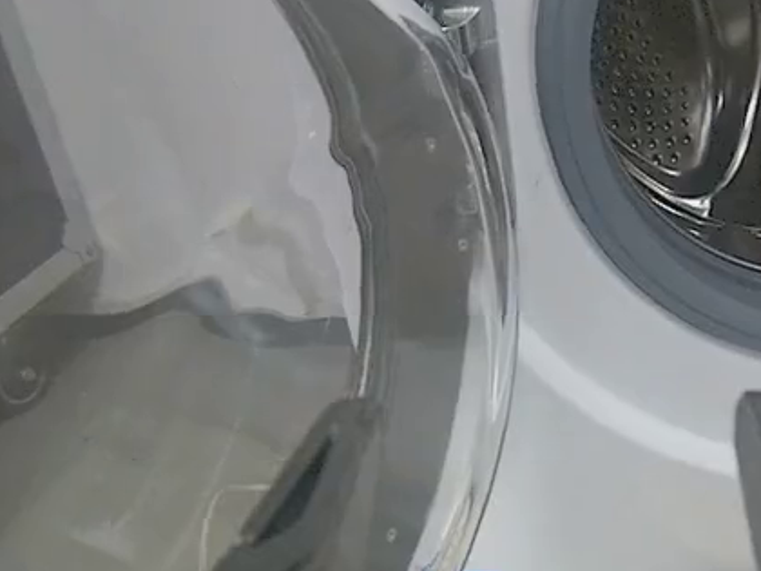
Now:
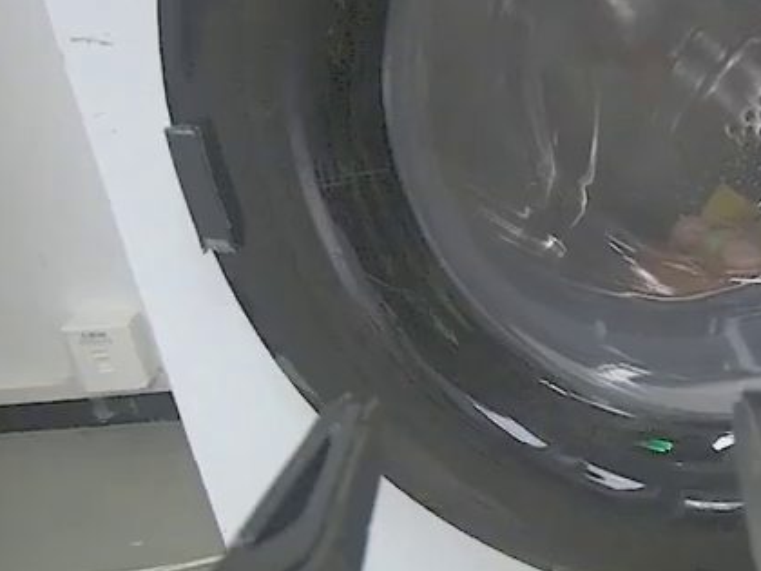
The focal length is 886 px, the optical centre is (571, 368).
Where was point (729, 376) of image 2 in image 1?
out of view
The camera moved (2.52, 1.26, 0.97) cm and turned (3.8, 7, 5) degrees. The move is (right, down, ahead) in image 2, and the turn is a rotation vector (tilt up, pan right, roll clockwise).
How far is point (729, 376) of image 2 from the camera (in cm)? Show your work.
Match in image 1: out of view, so can't triangulate
Depth by eye: about 50.7 cm
